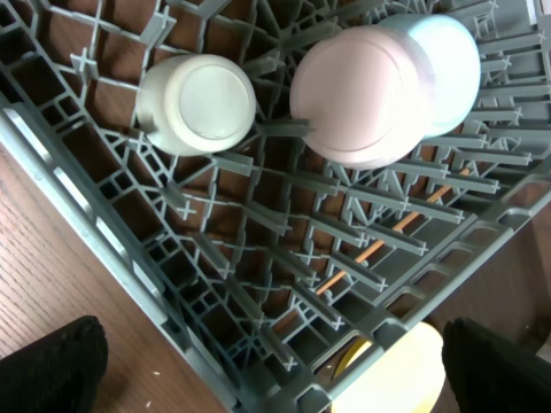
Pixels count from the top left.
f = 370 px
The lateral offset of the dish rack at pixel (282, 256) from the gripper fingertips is 0.012 meters right.
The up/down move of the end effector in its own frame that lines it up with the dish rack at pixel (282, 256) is 0.130 meters down.
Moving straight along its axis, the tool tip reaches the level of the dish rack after 0.234 meters.
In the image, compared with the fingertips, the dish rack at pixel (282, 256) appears higher.
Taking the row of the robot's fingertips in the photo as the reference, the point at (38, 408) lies below it.
